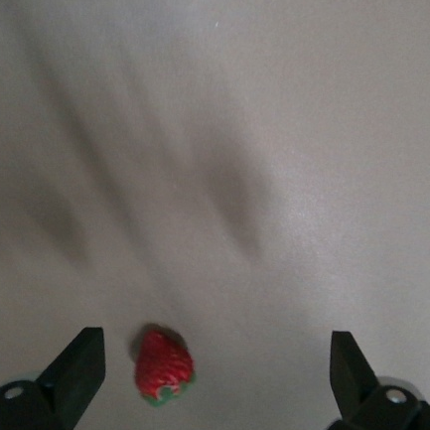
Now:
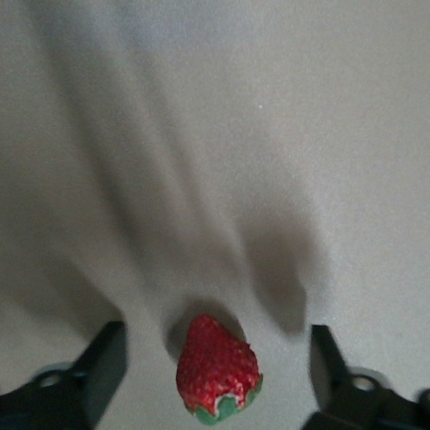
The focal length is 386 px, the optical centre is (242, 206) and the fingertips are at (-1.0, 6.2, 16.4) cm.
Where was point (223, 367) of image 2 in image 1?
[162, 367]
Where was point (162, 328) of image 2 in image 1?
[124, 343]
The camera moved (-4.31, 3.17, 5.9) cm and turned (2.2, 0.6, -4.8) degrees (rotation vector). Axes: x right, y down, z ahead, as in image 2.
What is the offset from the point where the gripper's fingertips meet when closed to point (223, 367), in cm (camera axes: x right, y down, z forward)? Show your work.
Same point in image 1: (162, 367)
Lens distortion: small
With the camera's turn undone = (162, 367) rotated by (-2.2, -0.6, 4.8) degrees = (142, 377)
Parallax in x = 142 - 223 = -81 px
Pixels from centre = 142 - 242 = -100 px
Depth = (focal length * move right - pixels from centre * move ahead) / parallax = (386 * (-4.31) - (-100) * 5.9) / (-81) = (-1663.66 - (-590)) / (-81) = -1073.66 / (-81) = 13.3 cm
Right of the camera = (x - centre x) * depth / focal length = (223 - 242) * 13.3 / 386 = -0.7 cm
Down from the camera = (y - centre y) * depth / focal length = (367 - 206) * 13.3 / 386 = 5.5 cm
From the fingertips = (right, down, depth) - fingertips = (-0.7, 5.5, 13.3) - (-1.0, 6.2, 16.4) = (0.3, -0.7, -3.1) cm
Between the fingers? maybe
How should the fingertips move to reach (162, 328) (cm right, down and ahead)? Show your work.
Same point in image 1: (124, 343)
Lens distortion: small
With the camera's turn undone = (124, 343) rotated by (-2.2, -0.6, 4.8) degrees = (106, 350)
Parallax in x = 106 - 162 = -56 px
Pixels from centre = 106 - 242 = -136 px
Depth = (focal length * move right - pixels from centre * move ahead) / parallax = (386 * (-4.31) - (-136) * 5.9) / (-56) = (-1663.66 - (-802.4)) / (-56) = -861.26 / (-56) = 15.4 cm
Right of the camera = (x - centre x) * depth / focal length = (162 - 242) * 15.4 / 386 = -3.2 cm
Down from the camera = (y - centre y) * depth / focal length = (328 - 206) * 15.4 / 386 = 4.9 cm
From the fingertips = (right, down, depth) - fingertips = (-3.2, 4.9, 15.4) - (-1.0, 6.2, 16.4) = (-2.2, -1.3, -1.0) cm
Between the fingers? maybe
